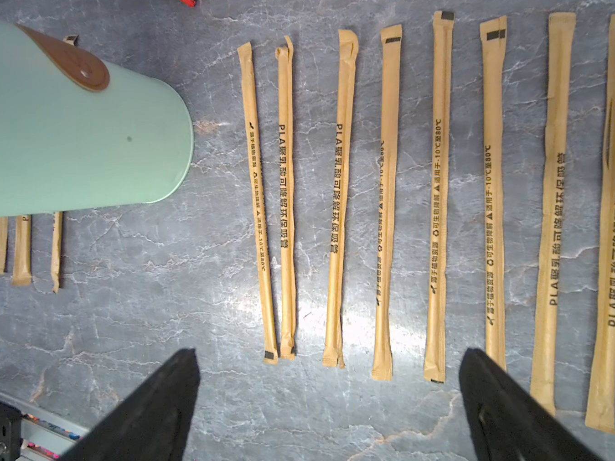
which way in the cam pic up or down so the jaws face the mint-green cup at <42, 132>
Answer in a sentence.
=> Move the hand up.
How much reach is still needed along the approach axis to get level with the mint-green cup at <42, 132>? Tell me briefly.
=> About 9.1 centimeters, forward only.
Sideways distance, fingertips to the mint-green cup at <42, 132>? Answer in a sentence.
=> It's 14.7 centimeters to the left.
